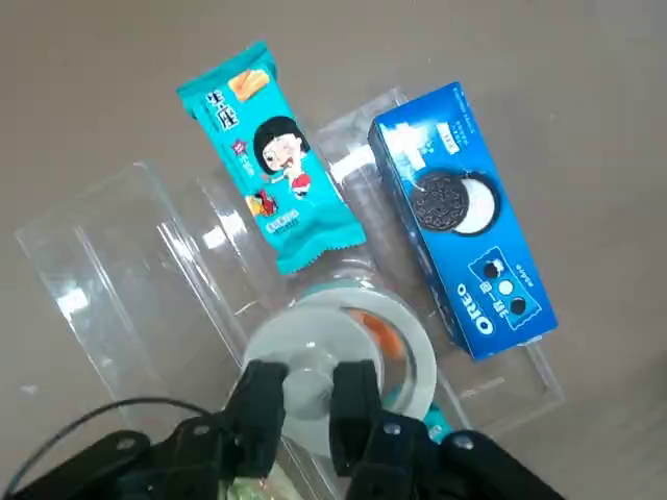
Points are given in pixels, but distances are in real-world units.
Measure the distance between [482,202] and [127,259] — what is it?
0.955 ft

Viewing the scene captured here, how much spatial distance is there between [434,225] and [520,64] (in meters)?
0.186

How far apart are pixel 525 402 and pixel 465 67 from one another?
0.296m

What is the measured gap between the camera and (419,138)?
0.849 feet

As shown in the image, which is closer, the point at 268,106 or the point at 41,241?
the point at 268,106

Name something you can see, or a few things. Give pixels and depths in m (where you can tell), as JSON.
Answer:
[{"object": "clear rack", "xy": [116, 261]}, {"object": "blue cookie box", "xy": [464, 223], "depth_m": 0.261}, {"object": "metal lid", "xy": [290, 338], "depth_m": 0.151}, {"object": "teal snack pack", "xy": [272, 156], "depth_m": 0.218}]

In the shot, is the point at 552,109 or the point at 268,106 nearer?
the point at 268,106

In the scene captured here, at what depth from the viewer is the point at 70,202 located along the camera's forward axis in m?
0.344

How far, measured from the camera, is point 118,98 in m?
0.339

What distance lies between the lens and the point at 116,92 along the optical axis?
33.9cm

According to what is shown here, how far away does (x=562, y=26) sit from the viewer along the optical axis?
0.336 m

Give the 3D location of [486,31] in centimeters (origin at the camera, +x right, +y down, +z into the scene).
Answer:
(12.6, -18.7, 33.6)

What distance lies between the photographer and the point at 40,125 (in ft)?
1.117

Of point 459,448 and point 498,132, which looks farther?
point 498,132

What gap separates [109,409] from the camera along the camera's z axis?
1.167 ft

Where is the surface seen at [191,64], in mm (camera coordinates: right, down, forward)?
(-123, -161, 338)

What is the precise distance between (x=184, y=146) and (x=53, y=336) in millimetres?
204

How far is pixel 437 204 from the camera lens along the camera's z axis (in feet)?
0.856
